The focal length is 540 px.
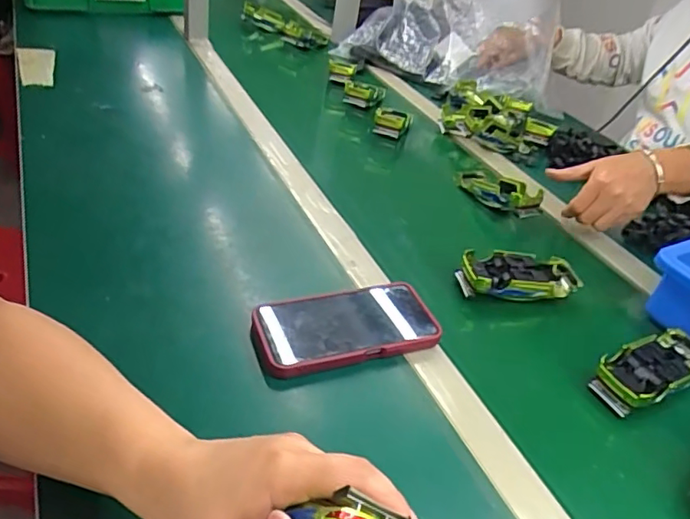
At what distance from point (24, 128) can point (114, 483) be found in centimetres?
59.0

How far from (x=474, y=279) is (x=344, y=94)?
20.43 inches

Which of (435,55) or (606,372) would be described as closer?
(606,372)

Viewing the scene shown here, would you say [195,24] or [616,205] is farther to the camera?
[195,24]

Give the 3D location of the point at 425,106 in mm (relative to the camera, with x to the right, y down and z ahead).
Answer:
(151, -289, 1023)

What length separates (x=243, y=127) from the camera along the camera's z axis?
823 millimetres

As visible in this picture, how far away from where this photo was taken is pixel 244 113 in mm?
869

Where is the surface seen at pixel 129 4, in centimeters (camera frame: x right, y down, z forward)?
(-43.7, -51.6, 110.2)

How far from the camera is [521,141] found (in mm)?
892

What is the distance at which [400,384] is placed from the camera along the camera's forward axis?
483 millimetres

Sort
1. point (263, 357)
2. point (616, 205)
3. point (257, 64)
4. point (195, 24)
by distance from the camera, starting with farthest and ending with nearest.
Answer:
point (257, 64)
point (195, 24)
point (616, 205)
point (263, 357)

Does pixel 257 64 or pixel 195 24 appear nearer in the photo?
pixel 195 24

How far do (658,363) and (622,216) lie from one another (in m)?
0.233

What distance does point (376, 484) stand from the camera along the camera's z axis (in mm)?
268

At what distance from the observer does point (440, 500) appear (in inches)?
16.24

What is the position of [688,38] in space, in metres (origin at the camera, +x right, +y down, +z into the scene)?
(0.593, -0.381, 0.935)

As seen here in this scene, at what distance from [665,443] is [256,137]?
24.38 inches

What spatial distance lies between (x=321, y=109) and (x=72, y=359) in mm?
792

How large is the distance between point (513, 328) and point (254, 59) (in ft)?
2.903

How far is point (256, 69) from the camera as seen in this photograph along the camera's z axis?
1.210 metres

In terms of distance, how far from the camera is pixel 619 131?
3.568 feet

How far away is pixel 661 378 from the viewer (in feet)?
1.614

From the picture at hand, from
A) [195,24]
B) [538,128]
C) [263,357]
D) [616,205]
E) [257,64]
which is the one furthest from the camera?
[257,64]
